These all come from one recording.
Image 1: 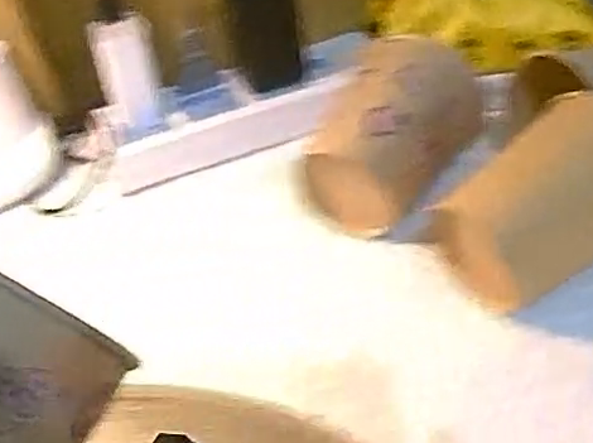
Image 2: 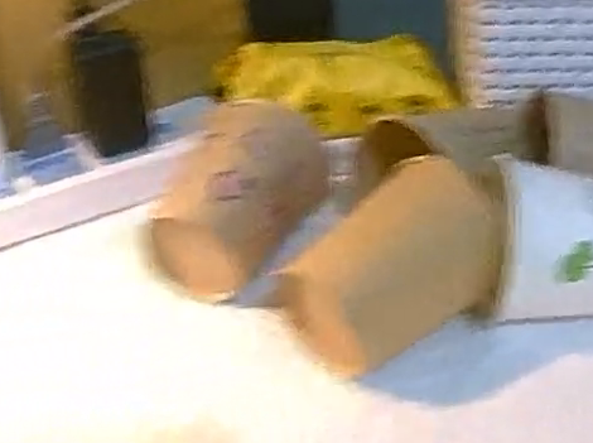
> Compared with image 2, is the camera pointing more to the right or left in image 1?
Left.
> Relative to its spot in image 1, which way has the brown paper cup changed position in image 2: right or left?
Left.
